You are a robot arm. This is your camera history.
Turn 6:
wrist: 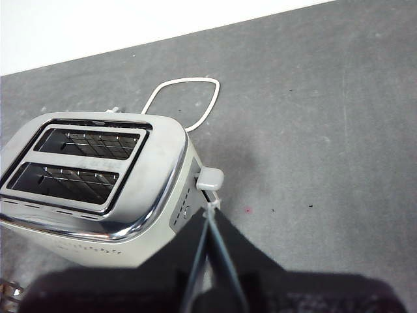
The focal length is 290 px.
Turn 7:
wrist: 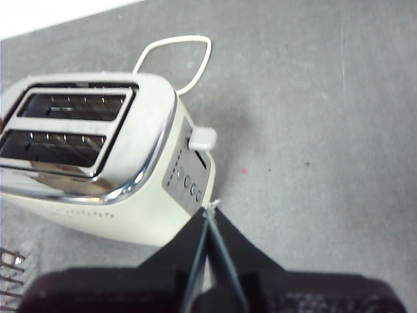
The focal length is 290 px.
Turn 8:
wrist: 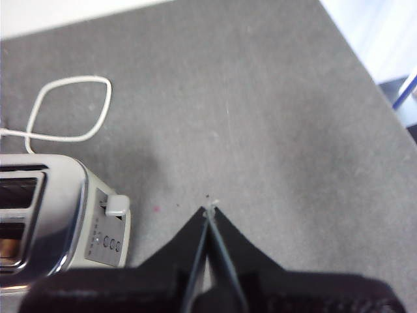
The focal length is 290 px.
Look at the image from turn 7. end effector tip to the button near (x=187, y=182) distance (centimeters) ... 19
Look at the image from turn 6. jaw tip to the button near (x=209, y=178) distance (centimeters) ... 19
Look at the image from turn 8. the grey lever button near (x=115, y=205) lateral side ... left
